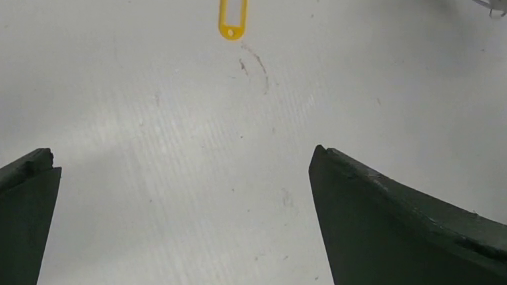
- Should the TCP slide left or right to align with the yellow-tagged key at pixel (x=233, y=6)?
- right
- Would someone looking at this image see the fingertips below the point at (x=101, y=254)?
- no
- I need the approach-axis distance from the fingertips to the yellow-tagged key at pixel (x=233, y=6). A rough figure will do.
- ~9 in
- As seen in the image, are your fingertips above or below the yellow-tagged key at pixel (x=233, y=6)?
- below
